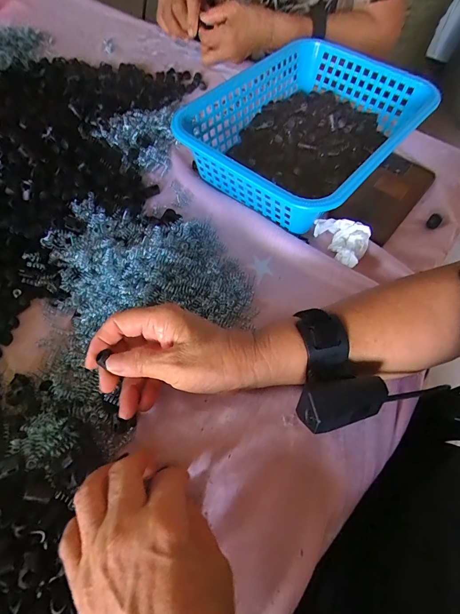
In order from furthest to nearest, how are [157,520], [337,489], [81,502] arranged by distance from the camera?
[337,489], [81,502], [157,520]

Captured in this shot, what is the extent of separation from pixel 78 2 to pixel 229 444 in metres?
0.918

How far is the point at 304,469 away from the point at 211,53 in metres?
0.650

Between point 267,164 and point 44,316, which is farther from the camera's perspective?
point 267,164

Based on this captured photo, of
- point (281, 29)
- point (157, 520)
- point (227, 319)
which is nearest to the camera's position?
point (157, 520)

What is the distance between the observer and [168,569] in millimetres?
171

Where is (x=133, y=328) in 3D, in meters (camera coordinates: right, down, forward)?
(-0.077, 0.017, 0.267)

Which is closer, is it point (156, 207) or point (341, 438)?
point (341, 438)

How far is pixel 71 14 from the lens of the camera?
69.0 centimetres

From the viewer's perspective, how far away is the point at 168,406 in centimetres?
30.4

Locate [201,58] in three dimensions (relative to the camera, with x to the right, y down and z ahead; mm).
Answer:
(-50, -431, 585)

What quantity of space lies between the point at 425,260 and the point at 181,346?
1.017 feet

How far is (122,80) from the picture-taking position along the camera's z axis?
0.499 m

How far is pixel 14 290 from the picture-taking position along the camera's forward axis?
346mm

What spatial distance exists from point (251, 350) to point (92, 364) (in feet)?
0.413

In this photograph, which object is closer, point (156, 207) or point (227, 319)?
point (227, 319)

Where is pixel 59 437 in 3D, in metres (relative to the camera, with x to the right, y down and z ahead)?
(-0.136, 0.104, 0.268)

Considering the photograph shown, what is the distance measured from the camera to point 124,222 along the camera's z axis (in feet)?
1.265

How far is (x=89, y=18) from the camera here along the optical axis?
0.683 metres

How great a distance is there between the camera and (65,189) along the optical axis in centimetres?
37.9

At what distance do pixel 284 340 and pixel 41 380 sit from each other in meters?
0.222

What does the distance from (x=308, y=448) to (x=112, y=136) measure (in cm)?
43.7

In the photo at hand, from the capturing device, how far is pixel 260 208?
395 mm
